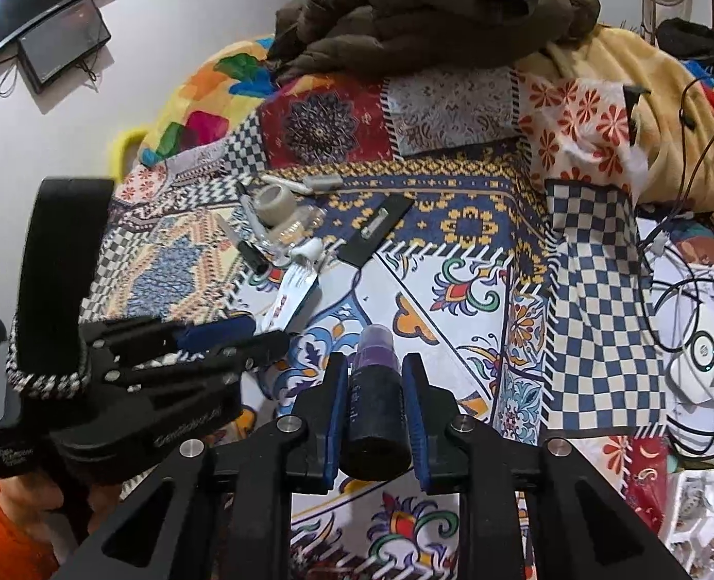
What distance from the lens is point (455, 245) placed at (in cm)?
21.3

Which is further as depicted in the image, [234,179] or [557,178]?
[234,179]

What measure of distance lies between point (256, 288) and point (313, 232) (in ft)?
0.220

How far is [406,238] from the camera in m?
0.231

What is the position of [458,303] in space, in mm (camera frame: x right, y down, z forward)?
(62, 8, 188)

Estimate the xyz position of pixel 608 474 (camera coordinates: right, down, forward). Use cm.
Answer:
(17.7, 13.3, 14.2)

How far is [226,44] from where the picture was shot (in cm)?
135.0

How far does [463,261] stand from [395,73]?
272 mm

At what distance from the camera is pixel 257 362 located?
16.3cm

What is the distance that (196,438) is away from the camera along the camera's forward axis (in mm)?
99

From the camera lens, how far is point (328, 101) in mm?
370

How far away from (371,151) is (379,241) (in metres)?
0.192

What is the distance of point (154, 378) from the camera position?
0.362ft

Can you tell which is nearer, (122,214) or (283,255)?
(283,255)

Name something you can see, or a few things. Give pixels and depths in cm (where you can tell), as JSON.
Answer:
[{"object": "brown jacket", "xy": [431, 12]}, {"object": "purple spool", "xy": [374, 398], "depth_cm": 9.9}, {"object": "tube", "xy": [297, 292], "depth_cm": 22.5}]

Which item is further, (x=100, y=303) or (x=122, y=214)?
(x=122, y=214)

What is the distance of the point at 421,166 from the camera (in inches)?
10.86

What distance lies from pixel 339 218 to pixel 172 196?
0.347 meters
